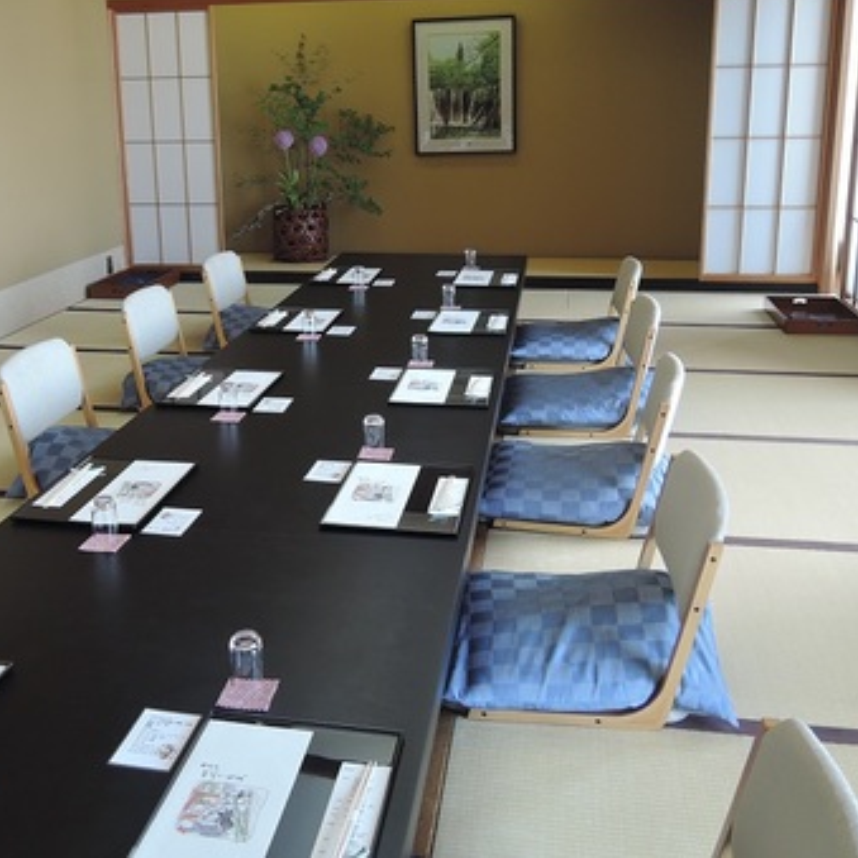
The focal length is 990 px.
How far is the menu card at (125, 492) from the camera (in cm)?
243.4
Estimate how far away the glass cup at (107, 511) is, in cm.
223.3
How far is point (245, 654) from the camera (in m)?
1.62
